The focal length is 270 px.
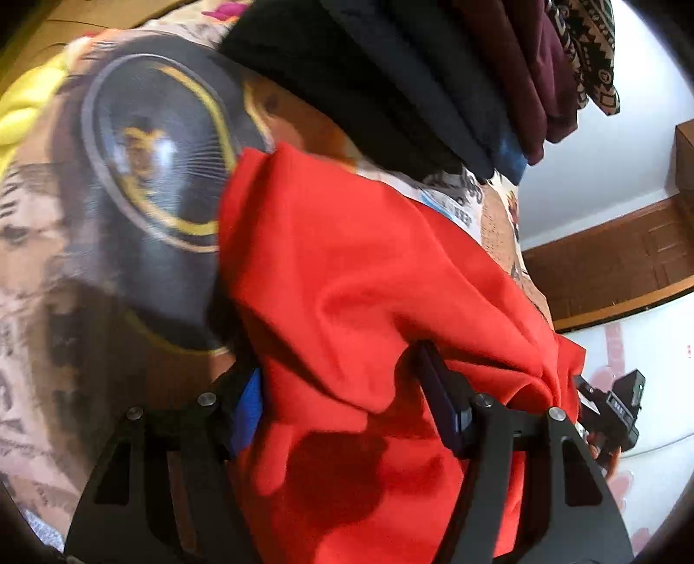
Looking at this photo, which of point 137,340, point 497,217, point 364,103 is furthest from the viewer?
point 497,217

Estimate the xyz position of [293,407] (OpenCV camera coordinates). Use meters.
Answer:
(-0.020, 0.048, 0.091)

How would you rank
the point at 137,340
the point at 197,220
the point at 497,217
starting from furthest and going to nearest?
the point at 497,217, the point at 197,220, the point at 137,340

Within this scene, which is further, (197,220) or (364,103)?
(364,103)

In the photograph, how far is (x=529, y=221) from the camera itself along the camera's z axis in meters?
1.791

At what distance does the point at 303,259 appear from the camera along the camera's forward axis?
0.098 metres

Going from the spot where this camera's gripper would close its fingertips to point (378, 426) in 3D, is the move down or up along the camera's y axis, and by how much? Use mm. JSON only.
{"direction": "down", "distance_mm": 30}

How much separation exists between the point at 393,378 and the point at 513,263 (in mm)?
318

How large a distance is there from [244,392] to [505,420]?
8.3 cm

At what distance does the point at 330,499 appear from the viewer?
84 millimetres

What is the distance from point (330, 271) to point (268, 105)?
10.5cm

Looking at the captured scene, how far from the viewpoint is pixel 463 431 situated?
0.066m

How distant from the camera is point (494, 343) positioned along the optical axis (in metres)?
0.104

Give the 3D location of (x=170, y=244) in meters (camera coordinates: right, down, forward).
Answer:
(-0.064, -0.013, 0.081)

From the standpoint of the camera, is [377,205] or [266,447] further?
[377,205]

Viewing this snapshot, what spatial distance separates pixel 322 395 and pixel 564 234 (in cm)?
248.9

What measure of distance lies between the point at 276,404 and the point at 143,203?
9.0 centimetres

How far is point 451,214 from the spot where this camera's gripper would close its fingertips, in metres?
0.155

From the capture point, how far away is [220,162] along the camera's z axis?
97mm

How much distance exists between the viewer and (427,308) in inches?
4.31

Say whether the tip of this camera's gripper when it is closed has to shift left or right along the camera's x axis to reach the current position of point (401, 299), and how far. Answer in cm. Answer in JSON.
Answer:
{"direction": "right", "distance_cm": 2.4}

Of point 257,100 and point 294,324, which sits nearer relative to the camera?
point 294,324

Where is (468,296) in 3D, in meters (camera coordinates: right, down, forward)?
(0.056, 0.008, 0.113)

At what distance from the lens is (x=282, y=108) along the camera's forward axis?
0.132 meters

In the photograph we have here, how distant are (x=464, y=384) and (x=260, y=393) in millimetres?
77

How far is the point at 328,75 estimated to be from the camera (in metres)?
0.138

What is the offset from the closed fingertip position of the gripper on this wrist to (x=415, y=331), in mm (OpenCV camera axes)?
(30, -13, -20)
